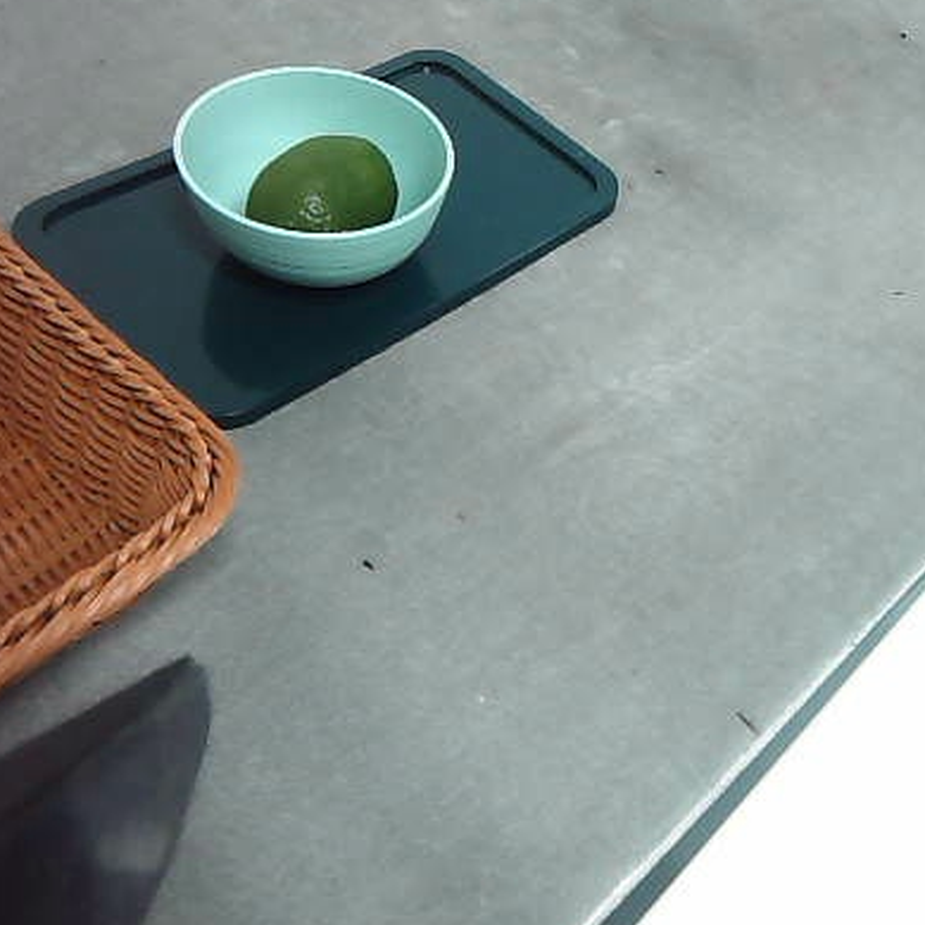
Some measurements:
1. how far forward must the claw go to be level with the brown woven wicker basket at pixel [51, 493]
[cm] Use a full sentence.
The forward offset of the brown woven wicker basket from the gripper's fingertips along the gripper's pointing direction is 27 cm.
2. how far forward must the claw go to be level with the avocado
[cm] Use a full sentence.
The forward offset of the avocado from the gripper's fingertips along the gripper's pointing direction is 39 cm.
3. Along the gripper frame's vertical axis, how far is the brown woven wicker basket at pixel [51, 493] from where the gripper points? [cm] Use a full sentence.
The up/down offset of the brown woven wicker basket at pixel [51, 493] from the tool axis, in the gripper frame, is 10 cm down.
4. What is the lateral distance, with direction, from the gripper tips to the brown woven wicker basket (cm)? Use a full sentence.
The left/right gap between the gripper fingers and the brown woven wicker basket measures 21 cm left.
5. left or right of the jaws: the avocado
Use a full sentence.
To grasp the avocado, the jaws have to slide left.
